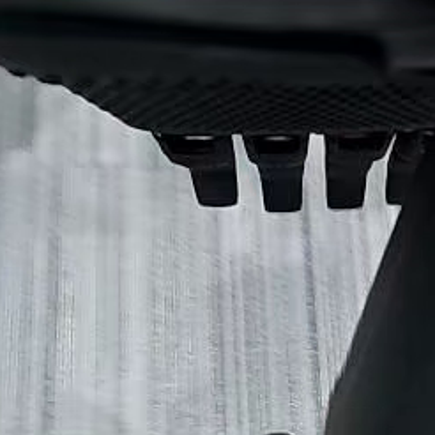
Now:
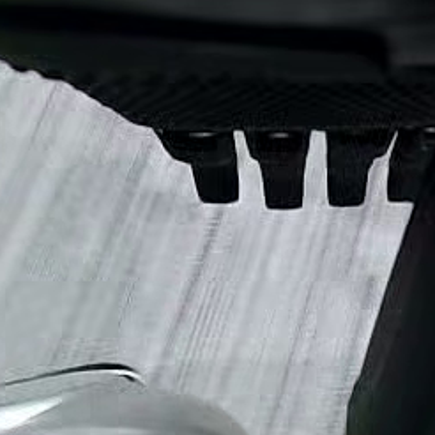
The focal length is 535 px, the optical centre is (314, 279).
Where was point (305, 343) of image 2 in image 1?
hidden
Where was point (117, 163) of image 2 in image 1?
[176, 239]
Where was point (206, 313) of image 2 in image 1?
[320, 361]
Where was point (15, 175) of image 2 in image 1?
[77, 284]
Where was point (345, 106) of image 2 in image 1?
on the gripper
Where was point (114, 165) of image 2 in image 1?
[174, 242]
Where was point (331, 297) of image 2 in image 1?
hidden
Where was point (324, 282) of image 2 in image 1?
hidden
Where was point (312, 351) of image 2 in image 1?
hidden
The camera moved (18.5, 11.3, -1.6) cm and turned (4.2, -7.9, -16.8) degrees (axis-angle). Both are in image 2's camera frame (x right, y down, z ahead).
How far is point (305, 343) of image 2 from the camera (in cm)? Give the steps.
In image 1: hidden, so can't triangulate
Estimated depth ≈ 64.2 cm
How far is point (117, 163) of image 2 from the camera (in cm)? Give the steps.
In image 1: (176, 239)
Lens distortion: small
Without the rotation = (176, 239) rotated by (-4.2, 7.9, 16.8) degrees = (263, 252)
Disparity in x = 263 - 117 = 146 px
Pixels from centre = 263 - 314 = -51 px
Depth = (focal length × move right - pixels from centre × move ahead) / disparity = (535 × 18.5 - (-51) × (-1.6)) / 146 = (9897.5 - 81.6) / 146 = 9815.9 / 146 = 67.2 cm
